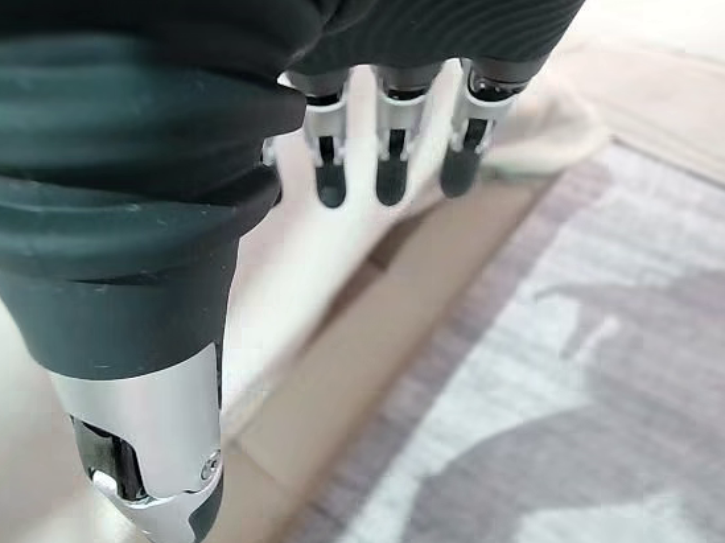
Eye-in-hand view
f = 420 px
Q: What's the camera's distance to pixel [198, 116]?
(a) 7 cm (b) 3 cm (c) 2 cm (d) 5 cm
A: d
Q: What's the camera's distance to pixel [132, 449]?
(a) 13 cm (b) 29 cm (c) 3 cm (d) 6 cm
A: d
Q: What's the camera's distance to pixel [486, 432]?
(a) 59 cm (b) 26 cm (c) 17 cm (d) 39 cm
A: a
